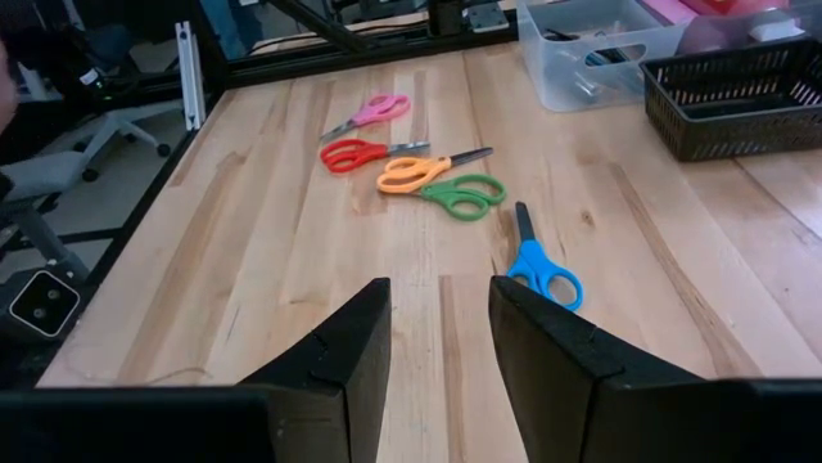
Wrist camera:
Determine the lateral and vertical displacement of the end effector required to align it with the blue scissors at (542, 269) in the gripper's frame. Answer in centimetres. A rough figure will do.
Move the gripper 9 centimetres right and 8 centimetres down.
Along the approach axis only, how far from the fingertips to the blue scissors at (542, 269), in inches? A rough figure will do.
Roughly 7 inches ahead of the tips.
